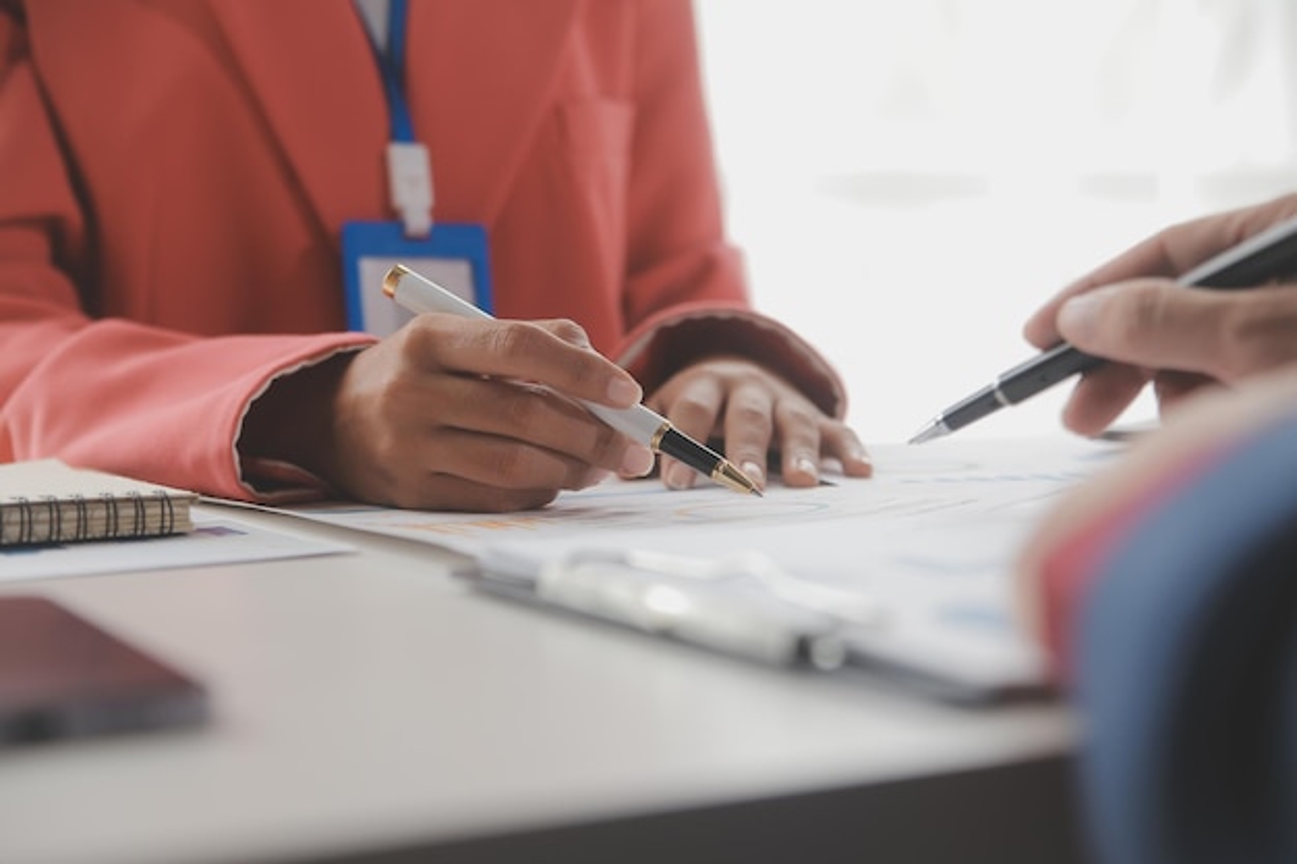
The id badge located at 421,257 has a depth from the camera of 100 centimetres.
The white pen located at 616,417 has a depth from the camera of 71 centimetres.
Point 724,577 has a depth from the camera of 51 centimetres.
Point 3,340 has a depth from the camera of 88 centimetres.
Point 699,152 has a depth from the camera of 117 centimetres.
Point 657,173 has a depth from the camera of 116 centimetres.
